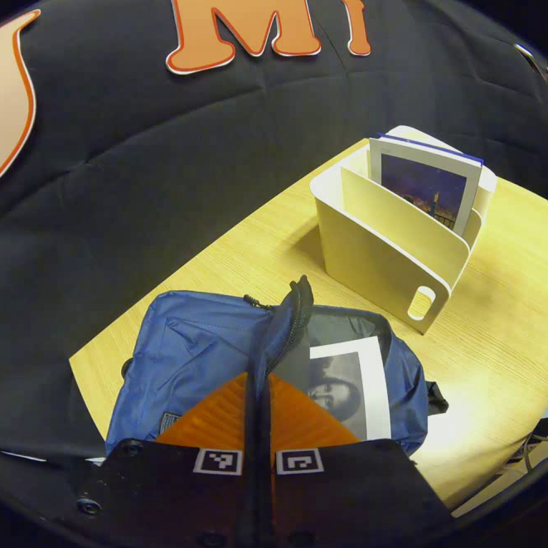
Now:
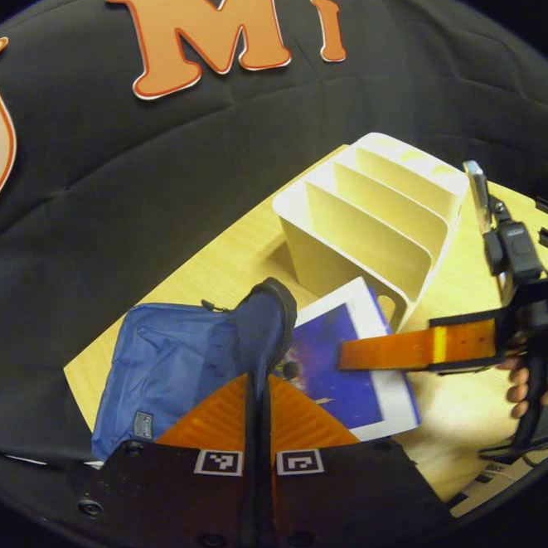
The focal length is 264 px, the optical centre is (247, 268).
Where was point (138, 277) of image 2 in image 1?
[155, 261]
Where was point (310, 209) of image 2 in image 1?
[345, 193]
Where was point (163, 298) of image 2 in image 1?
[187, 285]
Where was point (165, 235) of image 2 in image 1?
[186, 218]
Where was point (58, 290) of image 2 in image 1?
[69, 273]
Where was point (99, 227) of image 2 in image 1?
[118, 206]
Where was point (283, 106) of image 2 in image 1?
[310, 94]
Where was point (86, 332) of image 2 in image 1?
[97, 320]
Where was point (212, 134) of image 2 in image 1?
[241, 116]
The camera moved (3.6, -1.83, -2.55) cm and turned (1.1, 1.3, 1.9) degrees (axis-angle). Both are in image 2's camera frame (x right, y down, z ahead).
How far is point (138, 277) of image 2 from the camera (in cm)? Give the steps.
Match in image 1: (155, 261)
Lens distortion: too large to triangulate
Depth: about 54.1 cm
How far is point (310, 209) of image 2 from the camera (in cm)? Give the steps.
Match in image 1: (345, 193)
Lens distortion: too large to triangulate
Depth: about 43.6 cm
